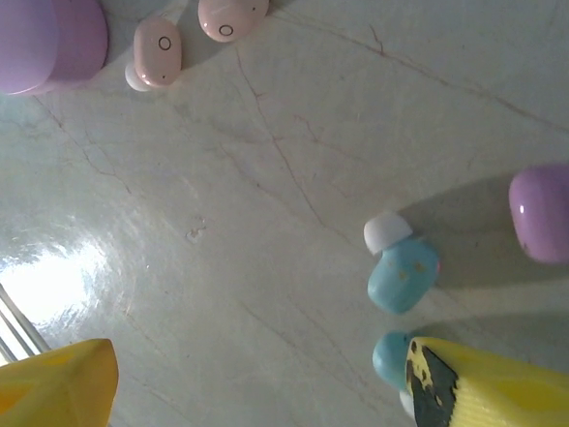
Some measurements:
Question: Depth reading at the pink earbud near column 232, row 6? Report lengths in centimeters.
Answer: Depth: 10.4 cm.

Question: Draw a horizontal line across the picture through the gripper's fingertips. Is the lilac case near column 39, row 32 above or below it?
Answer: The lilac case near column 39, row 32 appears above the gripper's fingertips in the picture.

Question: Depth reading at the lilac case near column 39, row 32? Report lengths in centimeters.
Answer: Depth: 13.0 cm.

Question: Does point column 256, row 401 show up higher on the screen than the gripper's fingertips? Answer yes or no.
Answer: No.

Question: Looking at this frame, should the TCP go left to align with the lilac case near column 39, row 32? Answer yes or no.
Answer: Yes.

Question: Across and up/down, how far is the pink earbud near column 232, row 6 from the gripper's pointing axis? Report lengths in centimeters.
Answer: Shift 0.8 cm left and 7.8 cm up.

